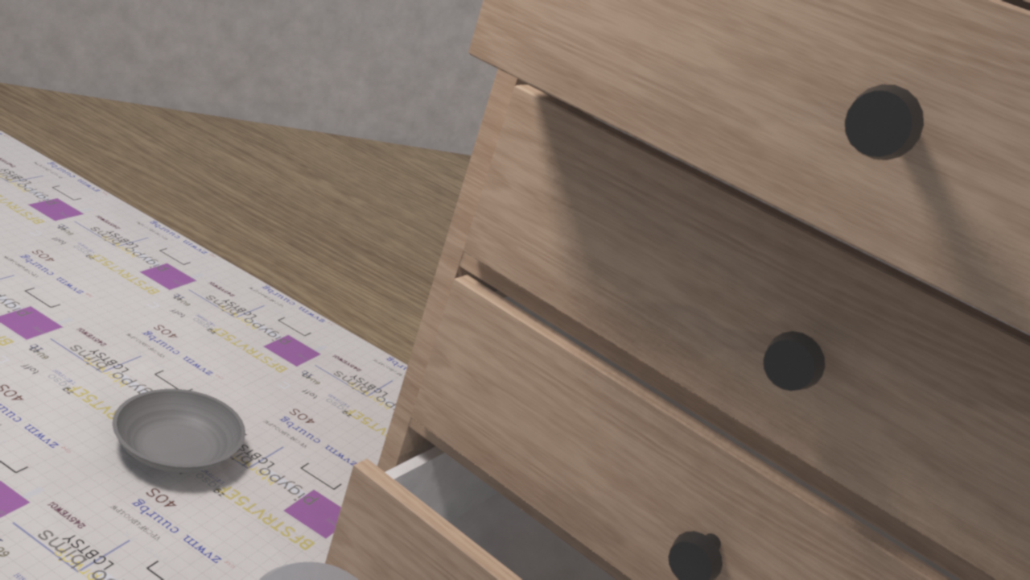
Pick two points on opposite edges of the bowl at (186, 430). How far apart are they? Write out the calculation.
Real span ~ 9.3 cm
Edge pixels: (113, 430), (245, 430)
Span in the image = 245 - 113 = 132 px
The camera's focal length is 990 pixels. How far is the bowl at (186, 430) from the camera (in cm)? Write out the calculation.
Depth = focal length * real span / span in the image = 990 * 9.3 / 132 = 69.8 cm
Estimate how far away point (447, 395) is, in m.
0.610
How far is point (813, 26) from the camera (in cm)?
39.3
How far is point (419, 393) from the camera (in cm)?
62.3
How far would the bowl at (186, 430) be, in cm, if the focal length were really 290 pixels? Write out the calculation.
Depth = focal length * real span / span in the image = 290 * 9.3 / 132 = 20.4 cm
